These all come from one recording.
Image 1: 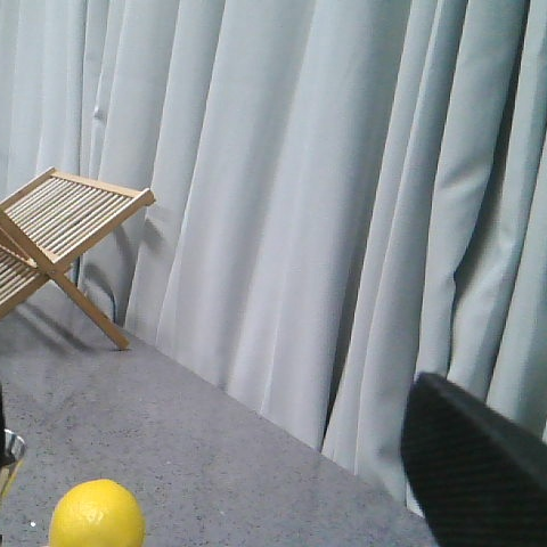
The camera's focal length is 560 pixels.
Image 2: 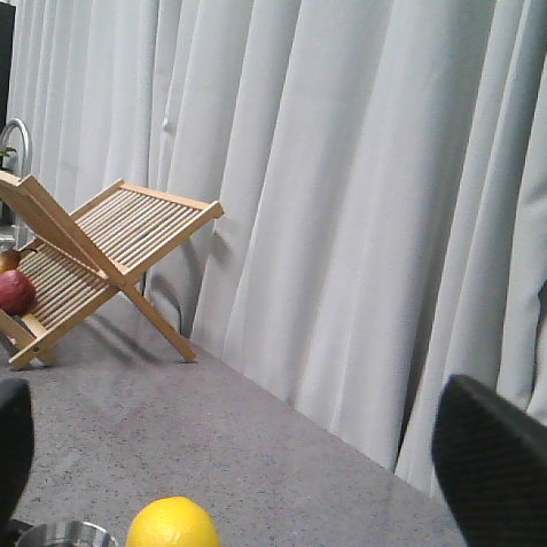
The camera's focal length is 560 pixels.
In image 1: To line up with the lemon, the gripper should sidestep left.
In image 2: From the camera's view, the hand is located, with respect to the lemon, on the right.
